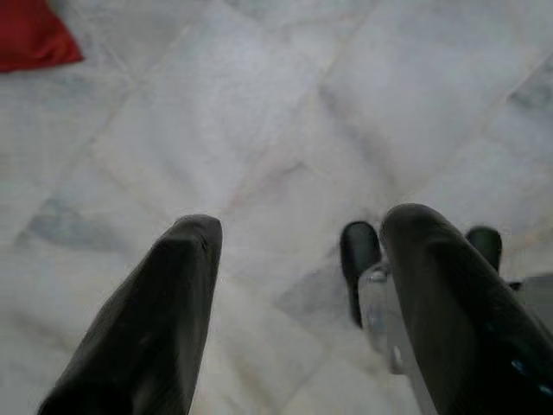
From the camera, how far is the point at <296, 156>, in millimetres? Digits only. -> 624
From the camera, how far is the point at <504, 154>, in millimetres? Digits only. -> 608
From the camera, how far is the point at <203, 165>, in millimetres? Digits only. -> 631
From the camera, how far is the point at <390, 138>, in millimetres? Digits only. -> 615
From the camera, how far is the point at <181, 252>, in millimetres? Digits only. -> 74
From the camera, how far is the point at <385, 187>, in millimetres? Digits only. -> 622
